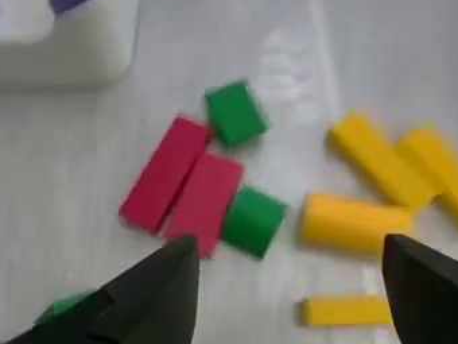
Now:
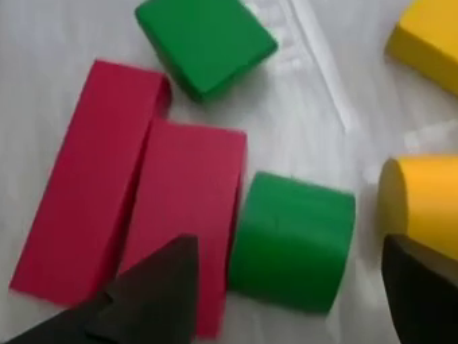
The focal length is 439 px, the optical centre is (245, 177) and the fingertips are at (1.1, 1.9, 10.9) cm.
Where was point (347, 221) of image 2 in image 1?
[280, 215]
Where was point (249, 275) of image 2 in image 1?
[230, 233]
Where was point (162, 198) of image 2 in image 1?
[197, 188]
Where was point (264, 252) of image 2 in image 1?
[240, 223]
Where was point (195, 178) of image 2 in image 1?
[215, 182]
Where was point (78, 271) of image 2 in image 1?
[152, 213]
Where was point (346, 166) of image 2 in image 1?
[290, 190]
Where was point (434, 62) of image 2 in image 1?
[345, 151]
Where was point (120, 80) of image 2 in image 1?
[189, 128]
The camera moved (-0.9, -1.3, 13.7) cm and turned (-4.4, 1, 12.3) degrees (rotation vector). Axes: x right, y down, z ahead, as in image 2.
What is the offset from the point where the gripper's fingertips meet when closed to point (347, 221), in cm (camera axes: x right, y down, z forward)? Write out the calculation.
Match in image 1: (280, 215)
Lens distortion: small
With the camera's turn undone = (280, 215) rotated by (4.4, -1, -12.3) degrees = (276, 174)
Parallax in x = 276 - 347 = -71 px
Pixels from centre = 276 - 245 = 31 px
Depth = (focal length * move right - pixels from centre * move ahead) / parallax = (439 * (-0.9) - 31 * 13.7) / (-71) = (-395.1 - 424.7) / (-71) = -819.8 / (-71) = 11.5 cm
Right of the camera = (x - centre x) * depth / focal length = (347 - 245) * 11.5 / 439 = 2.7 cm
Down from the camera = (y - centre y) * depth / focal length = (221 - 177) * 11.5 / 439 = 1.2 cm
Offset = (right, down, depth) - fingertips = (2.7, 1.2, 11.5) - (1.1, 1.9, 10.9) = (1.6, -0.7, 0.6) cm
Between the fingers? maybe
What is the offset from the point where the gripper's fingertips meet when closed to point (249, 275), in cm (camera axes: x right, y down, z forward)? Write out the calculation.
Match in image 1: (230, 233)
Lens distortion: small
With the camera's turn undone = (230, 233) rotated by (4.4, -1, -12.3) degrees = (231, 202)
Parallax in y = 202 - 275 = -73 px
Pixels from centre = 202 - 177 = 25 px
Depth = (focal length * move down - pixels from centre * move ahead) / parallax = (439 * (-1.3) - 25 * 13.7) / (-73) = (-570.7 - 342.5) / (-73) = -913.2 / (-73) = 12.5 cm
Right of the camera = (x - centre x) * depth / focal length = (249 - 245) * 12.5 / 439 = 0.1 cm
Down from the camera = (y - centre y) * depth / focal length = (275 - 177) * 12.5 / 439 = 2.8 cm
Offset = (right, down, depth) - fingertips = (0.1, 2.8, 12.5) - (1.1, 1.9, 10.9) = (-1.0, 0.9, 1.6) cm
Between the fingers? maybe
